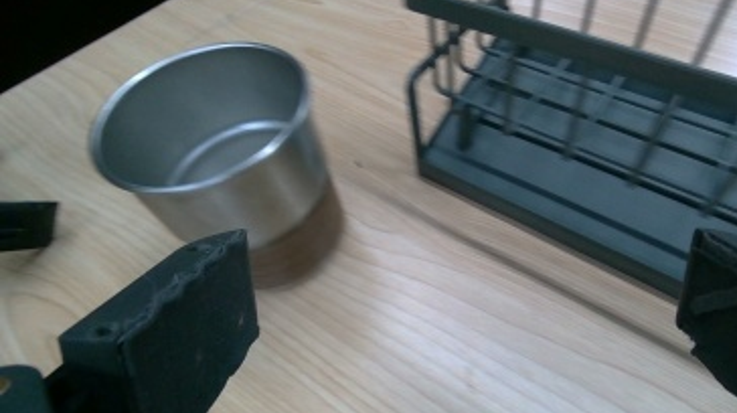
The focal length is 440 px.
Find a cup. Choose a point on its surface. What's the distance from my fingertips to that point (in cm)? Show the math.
Where the fingertips would meet: pixel (463, 241), depth ~ 11.2 cm
Cup: pixel (203, 142), depth ~ 19.8 cm
Ahead = object depth - fingertip depth = 19.8 - 11.2 = 8.6 cm
Right of the fingertips ~ -11.1 cm
Down from the fingertips ~ -4.0 cm
Distance = sqrt(ahead**2 + right**2 + down**2) = sqrt(8.6**2 + (-11.1)**2 + (-4.0)**2) = 14.6 cm
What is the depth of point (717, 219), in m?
0.187
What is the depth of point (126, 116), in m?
0.167
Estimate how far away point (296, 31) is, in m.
0.332
